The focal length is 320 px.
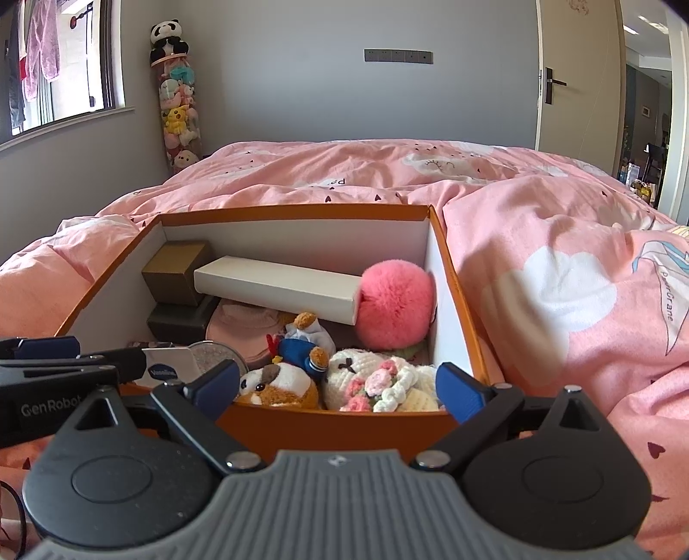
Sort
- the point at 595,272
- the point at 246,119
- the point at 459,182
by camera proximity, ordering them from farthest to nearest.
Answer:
the point at 246,119 > the point at 459,182 > the point at 595,272

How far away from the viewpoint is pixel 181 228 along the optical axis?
1.087ft

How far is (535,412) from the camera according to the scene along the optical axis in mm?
75

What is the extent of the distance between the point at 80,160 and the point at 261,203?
1497 millimetres

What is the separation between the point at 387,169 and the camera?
747 millimetres

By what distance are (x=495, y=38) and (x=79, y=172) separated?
2.546m

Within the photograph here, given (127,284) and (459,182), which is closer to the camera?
(127,284)

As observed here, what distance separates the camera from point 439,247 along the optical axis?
26.5 centimetres

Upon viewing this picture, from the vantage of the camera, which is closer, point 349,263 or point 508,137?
point 349,263

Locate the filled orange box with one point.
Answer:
[345,424]

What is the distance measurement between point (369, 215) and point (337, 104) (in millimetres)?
1889

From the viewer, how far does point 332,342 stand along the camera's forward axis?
10.47 inches

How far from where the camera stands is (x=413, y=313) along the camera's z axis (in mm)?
259

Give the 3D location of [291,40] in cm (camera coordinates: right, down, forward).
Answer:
(-30.7, -160.5, 160.0)

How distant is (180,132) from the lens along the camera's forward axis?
1798 millimetres

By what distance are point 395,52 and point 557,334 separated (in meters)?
2.073

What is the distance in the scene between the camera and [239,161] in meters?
1.000

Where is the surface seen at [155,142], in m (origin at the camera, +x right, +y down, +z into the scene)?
(-1.248, -1.006, 1.773)
